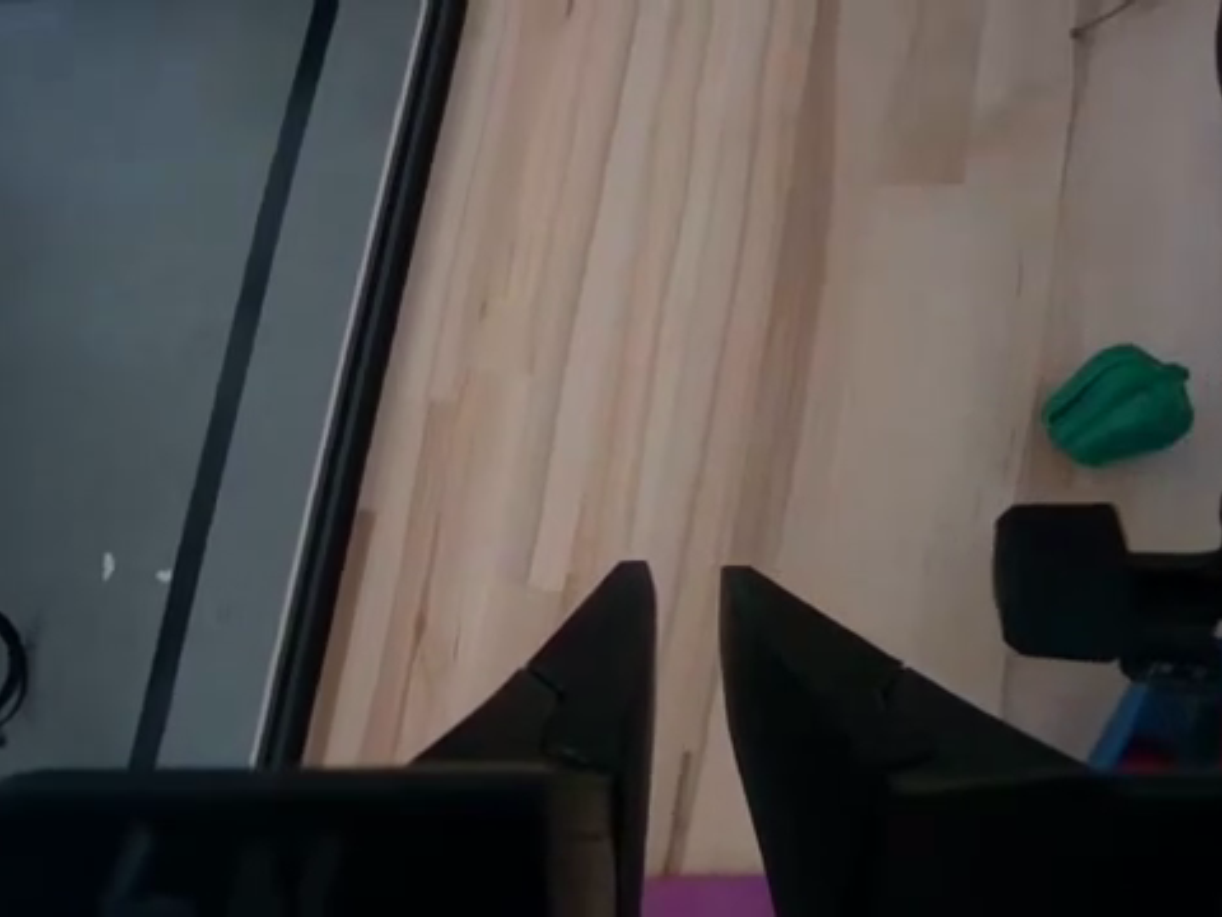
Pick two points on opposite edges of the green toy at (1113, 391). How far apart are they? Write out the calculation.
Physical span ≈ 4.9 cm
Edge pixels: (1102, 352), (1133, 457)
Span in pixels = √((1133 - 1102)² + (457 - 352)²) = 109 px
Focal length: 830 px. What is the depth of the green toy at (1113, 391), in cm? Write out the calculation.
Depth = focal length · physical span / span in pixels = 830 · 4.9 / 109 = 37.3 cm
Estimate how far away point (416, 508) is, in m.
0.52
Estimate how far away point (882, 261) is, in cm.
44.7
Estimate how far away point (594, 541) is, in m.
0.47
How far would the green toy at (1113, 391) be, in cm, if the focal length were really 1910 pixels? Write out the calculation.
Depth = focal length · physical span / span in pixels = 1910 · 4.9 / 109 = 85.9 cm
